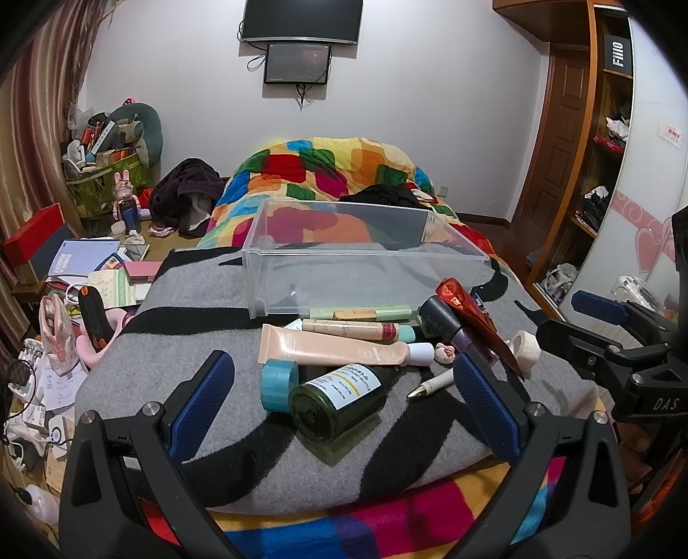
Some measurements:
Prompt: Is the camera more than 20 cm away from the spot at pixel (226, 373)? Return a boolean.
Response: False

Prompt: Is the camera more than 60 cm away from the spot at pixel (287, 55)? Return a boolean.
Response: True

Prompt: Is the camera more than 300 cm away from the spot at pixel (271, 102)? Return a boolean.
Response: False

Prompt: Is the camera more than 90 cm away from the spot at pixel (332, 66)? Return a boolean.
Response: True

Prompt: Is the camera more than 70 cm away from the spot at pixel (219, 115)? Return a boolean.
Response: True

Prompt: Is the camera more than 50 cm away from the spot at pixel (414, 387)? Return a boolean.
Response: False

